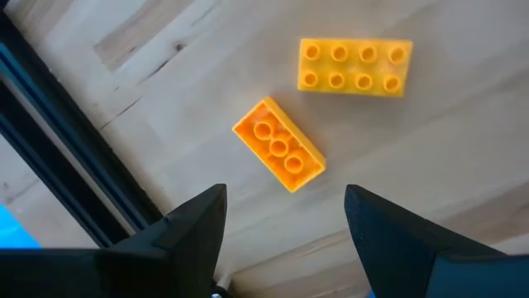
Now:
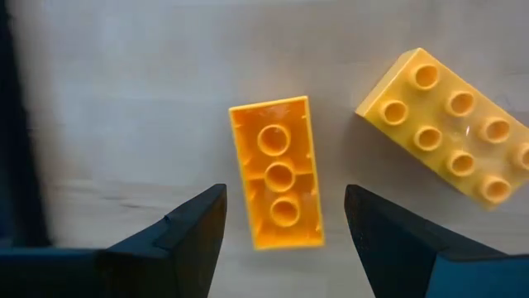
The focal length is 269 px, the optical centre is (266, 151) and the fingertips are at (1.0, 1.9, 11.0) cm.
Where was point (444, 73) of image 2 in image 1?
[320, 44]
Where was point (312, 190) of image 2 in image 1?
[299, 145]
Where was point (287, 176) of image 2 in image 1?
[282, 145]
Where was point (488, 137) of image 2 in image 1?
[366, 60]
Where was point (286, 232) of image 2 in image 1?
[302, 174]
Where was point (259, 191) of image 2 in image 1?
[275, 161]
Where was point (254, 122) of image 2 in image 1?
[249, 127]
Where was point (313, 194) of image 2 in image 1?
[301, 147]
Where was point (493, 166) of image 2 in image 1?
[381, 72]
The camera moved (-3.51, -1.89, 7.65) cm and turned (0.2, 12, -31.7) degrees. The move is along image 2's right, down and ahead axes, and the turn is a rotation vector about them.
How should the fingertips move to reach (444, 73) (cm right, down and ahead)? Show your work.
In image 1: (320, 44)
Lens distortion: small
Without the rotation = (320, 44) rotated by (-0.2, -12, 31.7) degrees = (311, 77)
Shift in x = 311 − 444 = -133 px
Pixels from centre = 311 − 266 = 45 px
Depth = (focal length × move right − pixels from centre × move ahead) ÷ shift = (269 × (-3.51) − 45 × 7.65) ÷ (-133) = (-944.19 − 344.25) ÷ (-133) = -1288.44 ÷ (-133) = 9.7 cm
Right of the camera = (x − centre x) × depth ÷ focal length = (444 − 266) × 9.7 ÷ 269 = 6.4 cm
Down from the camera = (y − centre y) × depth ÷ focal length = (73 − 151) × 9.7 ÷ 269 = -2.8 cm
From the fingertips = (right, down, depth) − fingertips = (6.4, -2.8, 9.7) − (1.0, 1.9, 11.0) = (5.4, -4.7, -1.3) cm
Between the fingers? no
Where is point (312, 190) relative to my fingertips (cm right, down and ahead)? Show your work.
In image 1: (299, 145)
Lens distortion: small
Without the rotation = (299, 145) rotated by (-0.2, -12, 31.7) degrees = (243, 149)
Shift in x = 243 − 312 = -69 px
Pixels from centre = 243 − 266 = -23 px
Depth = (focal length × move right − pixels from centre × move ahead) ÷ shift = (269 × (-3.51) − (-23) × 7.65) ÷ (-69) = (-944.19 − (-175.95)) ÷ (-69) = -768.24 ÷ (-69) = 11.1 cm
Right of the camera = (x − centre x) × depth ÷ focal length = (312 − 266) × 11.1 ÷ 269 = 1.9 cm
Down from the camera = (y − centre y) × depth ÷ focal length = (190 − 151) × 11.1 ÷ 269 = 1.6 cm
From the fingertips = (right, down, depth) − fingertips = (1.9, 1.6, 11.1) − (1.0, 1.9, 11.0) = (0.9, -0.3, 0.1) cm
Between the fingers? yes
